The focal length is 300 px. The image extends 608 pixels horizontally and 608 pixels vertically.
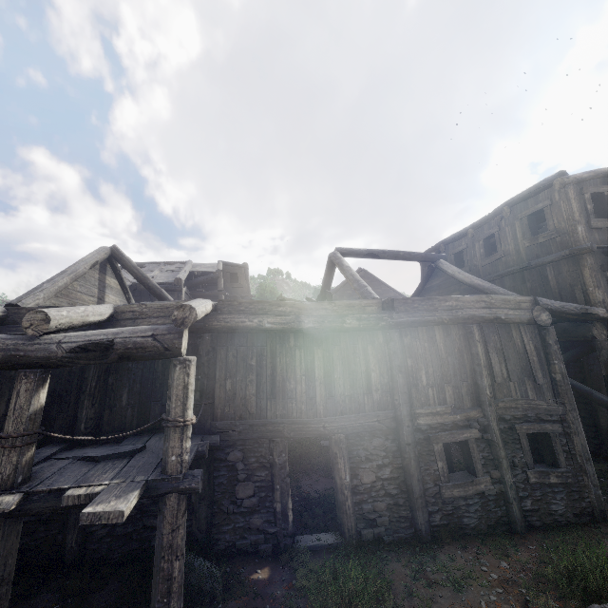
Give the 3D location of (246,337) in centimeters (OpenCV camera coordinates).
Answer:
(-142, 83, 750)

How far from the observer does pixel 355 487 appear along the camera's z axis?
23.3 ft

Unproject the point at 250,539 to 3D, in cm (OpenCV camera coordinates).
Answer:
(-116, 508, 657)

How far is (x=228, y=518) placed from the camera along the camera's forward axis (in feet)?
21.7

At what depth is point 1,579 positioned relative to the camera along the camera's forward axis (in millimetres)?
4172

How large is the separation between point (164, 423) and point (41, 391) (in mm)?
1936

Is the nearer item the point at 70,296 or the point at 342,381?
the point at 342,381

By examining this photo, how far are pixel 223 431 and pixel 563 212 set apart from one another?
43.2 feet

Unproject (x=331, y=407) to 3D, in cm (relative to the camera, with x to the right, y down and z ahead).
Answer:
(66, 253, 745)

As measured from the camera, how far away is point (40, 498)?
4.38m

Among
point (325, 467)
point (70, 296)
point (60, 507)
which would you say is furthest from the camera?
point (325, 467)

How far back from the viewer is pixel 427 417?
7688 millimetres

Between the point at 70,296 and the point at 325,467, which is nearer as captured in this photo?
the point at 70,296

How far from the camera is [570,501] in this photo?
786cm

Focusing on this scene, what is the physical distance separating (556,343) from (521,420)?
8.04 feet

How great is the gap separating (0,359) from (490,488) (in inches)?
407

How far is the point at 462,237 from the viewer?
15828mm

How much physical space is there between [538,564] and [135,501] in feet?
25.7

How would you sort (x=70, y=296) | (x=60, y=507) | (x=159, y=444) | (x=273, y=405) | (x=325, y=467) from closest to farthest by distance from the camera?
(x=60, y=507), (x=159, y=444), (x=273, y=405), (x=70, y=296), (x=325, y=467)

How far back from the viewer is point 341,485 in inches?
278

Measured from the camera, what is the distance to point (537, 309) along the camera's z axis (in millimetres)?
8727

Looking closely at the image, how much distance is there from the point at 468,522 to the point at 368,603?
159 inches

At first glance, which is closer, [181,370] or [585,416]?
[181,370]
